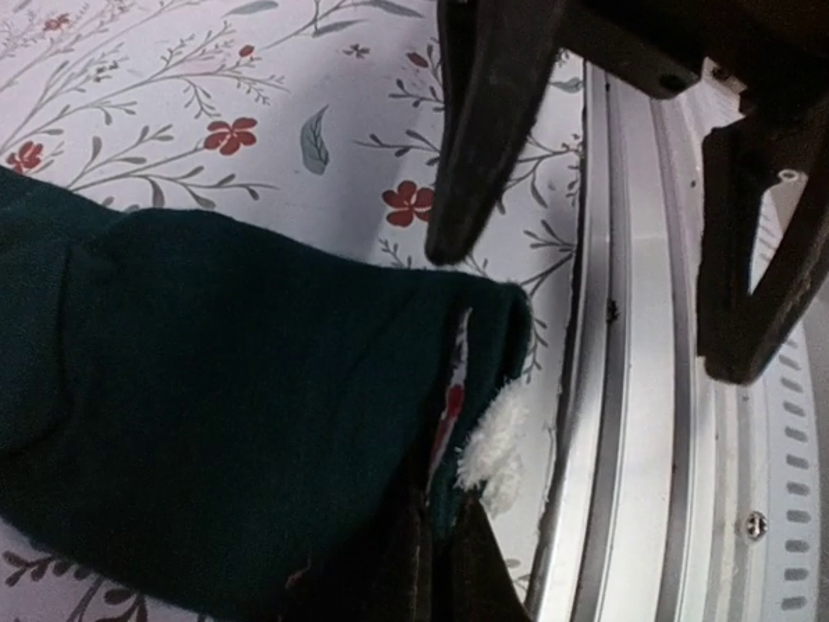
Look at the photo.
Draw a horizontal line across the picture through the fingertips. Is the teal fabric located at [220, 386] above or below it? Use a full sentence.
The teal fabric located at [220, 386] appears above the fingertips in the picture.
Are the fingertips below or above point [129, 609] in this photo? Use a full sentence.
The fingertips appear above point [129, 609] in the photo.
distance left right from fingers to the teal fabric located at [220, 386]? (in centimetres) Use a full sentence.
Lining my fingers up with the teal fabric located at [220, 386] takes a sideways move of 4.8 cm to the left.
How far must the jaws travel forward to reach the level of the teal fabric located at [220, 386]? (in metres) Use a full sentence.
The approach depth from the fingertips to the teal fabric located at [220, 386] is about 0.011 m.
